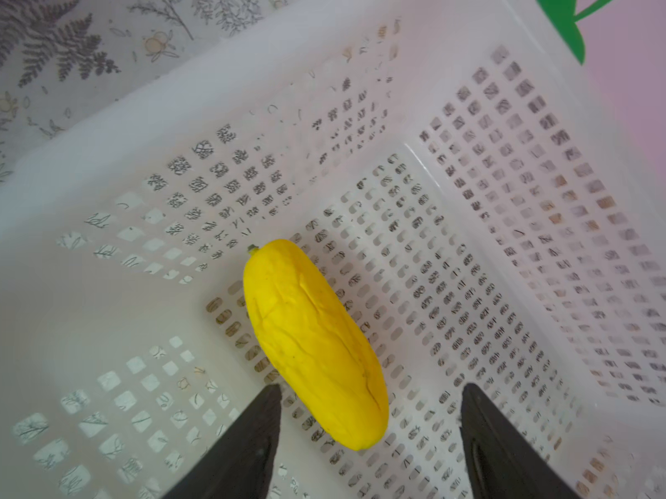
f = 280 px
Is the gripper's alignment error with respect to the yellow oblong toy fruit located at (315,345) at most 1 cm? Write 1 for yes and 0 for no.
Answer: 0
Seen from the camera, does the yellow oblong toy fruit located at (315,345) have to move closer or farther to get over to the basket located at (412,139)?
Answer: farther
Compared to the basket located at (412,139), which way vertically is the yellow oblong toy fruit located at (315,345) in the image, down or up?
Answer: down
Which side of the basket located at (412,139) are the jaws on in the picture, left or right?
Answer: left
